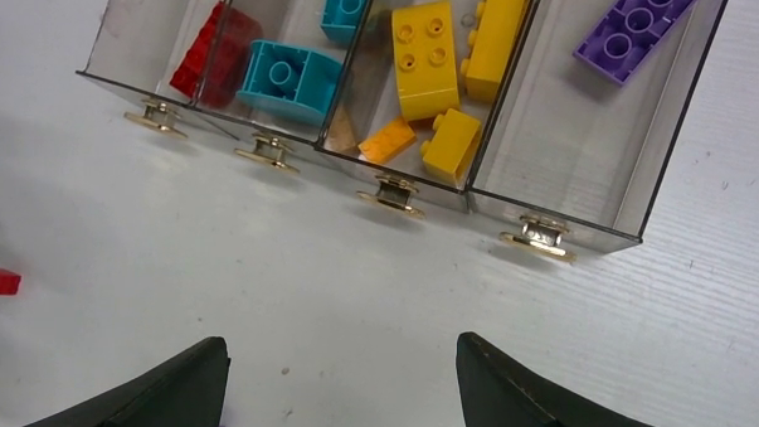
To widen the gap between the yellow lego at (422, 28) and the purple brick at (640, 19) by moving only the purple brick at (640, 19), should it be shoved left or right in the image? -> right
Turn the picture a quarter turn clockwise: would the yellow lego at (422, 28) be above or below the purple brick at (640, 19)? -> above
